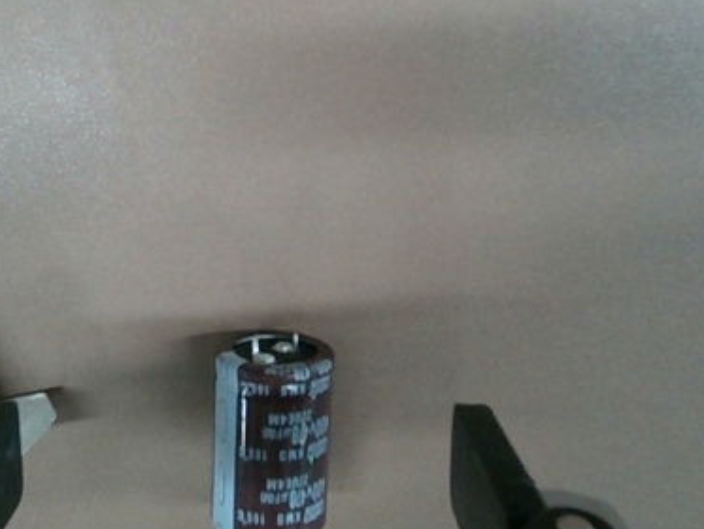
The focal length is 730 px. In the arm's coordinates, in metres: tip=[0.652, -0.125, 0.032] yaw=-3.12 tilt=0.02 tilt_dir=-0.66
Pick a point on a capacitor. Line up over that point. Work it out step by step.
Capacitor: at (272, 376)
Spot straight below the gripper: (238, 426)
Error right in the image ~ 0.008 m
Error up in the image ~ 0.012 m
Image right, in the arm's axes = (cos(yaw), sin(yaw)) = (cos(-3.12), sin(-3.12)) = (-1.000, -0.022)
Image up, in the arm's axes = (-sin(yaw), cos(yaw)) = (0.022, -1.000)
Move = error right * image right + error up * image up = 0.008 * (-1.000, -0.022) + 0.012 * (0.022, -1.000) = (-0.008, -0.012) m
Target = tip + move = (0.652, -0.125) + (-0.008, -0.012) = (0.644, -0.137) m
Length of the move = sqrt((-0.008)**2 + (-0.012)**2) = 0.014 m
Lined up to begin with (within 0.02 m)? 0.014 < 0.02, so yes
